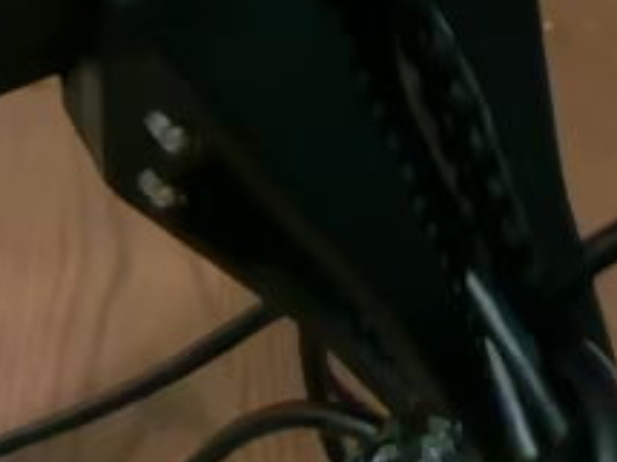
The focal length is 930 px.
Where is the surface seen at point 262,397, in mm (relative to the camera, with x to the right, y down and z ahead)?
(-21, 88, 518)

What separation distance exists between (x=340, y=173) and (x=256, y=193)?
1.0 centimetres

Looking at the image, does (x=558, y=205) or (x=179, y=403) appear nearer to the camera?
(x=558, y=205)

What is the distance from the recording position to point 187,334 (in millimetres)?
578

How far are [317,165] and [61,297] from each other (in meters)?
0.545

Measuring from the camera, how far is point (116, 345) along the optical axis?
577mm

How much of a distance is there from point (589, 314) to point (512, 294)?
0.034 ft

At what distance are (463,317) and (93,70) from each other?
5.4cm

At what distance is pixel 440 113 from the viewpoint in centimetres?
11.4

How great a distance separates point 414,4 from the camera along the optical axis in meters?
0.112

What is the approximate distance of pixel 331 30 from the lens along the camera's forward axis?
0.107 meters

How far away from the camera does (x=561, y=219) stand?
11.6 centimetres

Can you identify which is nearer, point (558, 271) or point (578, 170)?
point (558, 271)

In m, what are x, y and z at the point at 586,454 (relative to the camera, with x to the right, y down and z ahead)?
(0.031, 0.025, 0.100)

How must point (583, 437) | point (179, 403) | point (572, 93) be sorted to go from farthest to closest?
point (572, 93), point (179, 403), point (583, 437)

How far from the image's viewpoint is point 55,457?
0.502 metres

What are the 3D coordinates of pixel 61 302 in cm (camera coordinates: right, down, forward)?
(-14.5, 4.3, 62.3)

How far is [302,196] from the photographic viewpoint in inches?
4.26

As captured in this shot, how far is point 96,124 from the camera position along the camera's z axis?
13.2cm

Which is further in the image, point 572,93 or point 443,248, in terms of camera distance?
point 572,93

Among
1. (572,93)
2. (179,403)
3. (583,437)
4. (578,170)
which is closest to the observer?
(583,437)

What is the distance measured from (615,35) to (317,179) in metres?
0.916
